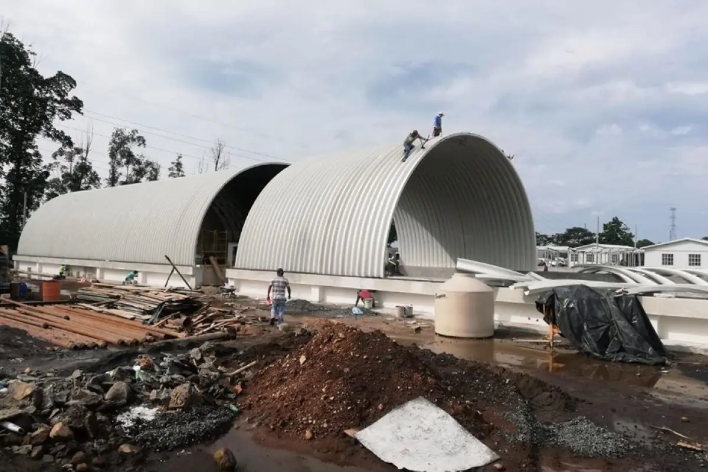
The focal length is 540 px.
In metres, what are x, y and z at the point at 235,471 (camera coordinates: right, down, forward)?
(-1.22, 2.42, 5.51)

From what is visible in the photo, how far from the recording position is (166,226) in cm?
2767

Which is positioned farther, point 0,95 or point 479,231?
point 0,95

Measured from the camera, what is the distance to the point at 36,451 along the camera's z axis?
5562 mm

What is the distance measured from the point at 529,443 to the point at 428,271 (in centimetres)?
2310

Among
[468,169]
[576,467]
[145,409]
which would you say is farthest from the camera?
[468,169]

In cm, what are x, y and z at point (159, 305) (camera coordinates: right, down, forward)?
(-556, 199, 1530)

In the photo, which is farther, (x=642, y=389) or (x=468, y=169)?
(x=468, y=169)

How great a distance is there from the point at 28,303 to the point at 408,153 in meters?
14.4

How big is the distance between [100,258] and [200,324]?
2114 cm

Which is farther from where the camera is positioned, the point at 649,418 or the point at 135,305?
the point at 135,305

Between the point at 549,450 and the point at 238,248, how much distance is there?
62.0ft

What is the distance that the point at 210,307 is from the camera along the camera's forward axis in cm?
1580

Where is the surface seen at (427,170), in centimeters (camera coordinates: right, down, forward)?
(371, -329, 2706)

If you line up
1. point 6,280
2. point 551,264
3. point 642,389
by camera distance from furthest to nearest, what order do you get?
1. point 551,264
2. point 6,280
3. point 642,389

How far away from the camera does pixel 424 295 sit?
55.2ft

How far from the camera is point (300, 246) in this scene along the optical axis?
20.6m

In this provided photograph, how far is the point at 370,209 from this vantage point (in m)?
19.3

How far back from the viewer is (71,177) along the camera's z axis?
6150 centimetres

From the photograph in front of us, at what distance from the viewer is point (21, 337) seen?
12.3 m

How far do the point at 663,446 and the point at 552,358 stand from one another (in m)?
5.12

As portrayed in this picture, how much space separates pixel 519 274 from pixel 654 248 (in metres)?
41.5

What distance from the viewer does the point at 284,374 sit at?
795cm
